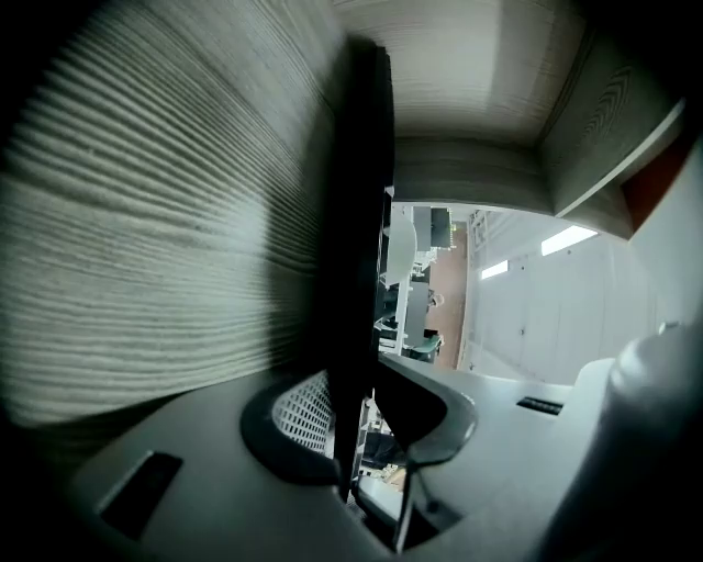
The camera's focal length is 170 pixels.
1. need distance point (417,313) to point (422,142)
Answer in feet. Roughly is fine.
About 6 ft.
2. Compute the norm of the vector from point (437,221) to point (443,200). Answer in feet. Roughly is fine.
About 7 ft.
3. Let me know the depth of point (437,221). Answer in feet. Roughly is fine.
About 7 ft.
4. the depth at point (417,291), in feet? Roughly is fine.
About 6 ft.
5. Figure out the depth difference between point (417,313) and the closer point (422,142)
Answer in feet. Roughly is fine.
About 5 ft.
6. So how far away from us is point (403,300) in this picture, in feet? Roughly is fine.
About 6 ft.
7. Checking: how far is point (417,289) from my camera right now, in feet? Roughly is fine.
About 6 ft.
